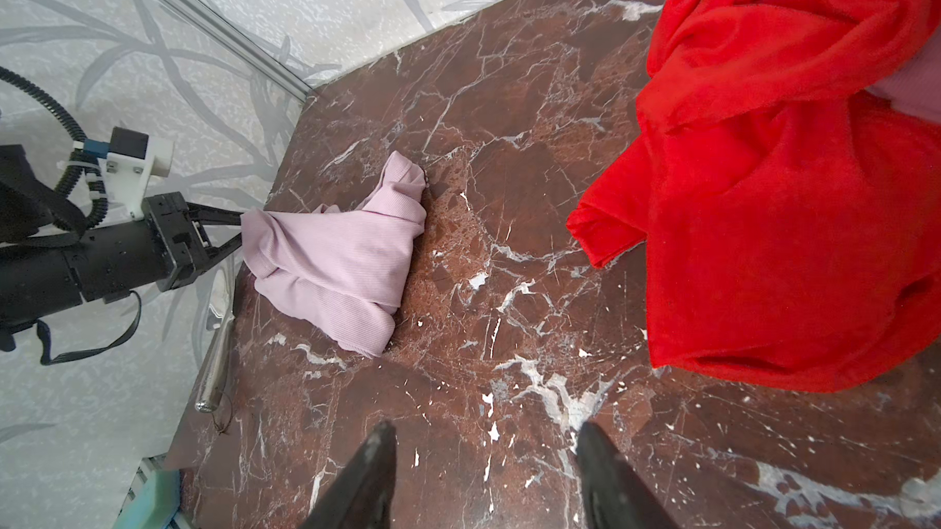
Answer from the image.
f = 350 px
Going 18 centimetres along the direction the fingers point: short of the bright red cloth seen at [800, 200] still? no
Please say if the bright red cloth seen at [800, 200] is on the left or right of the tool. right
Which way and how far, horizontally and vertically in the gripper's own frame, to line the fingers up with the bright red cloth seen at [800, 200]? right: 15.9 centimetres, then up: 2.6 centimetres
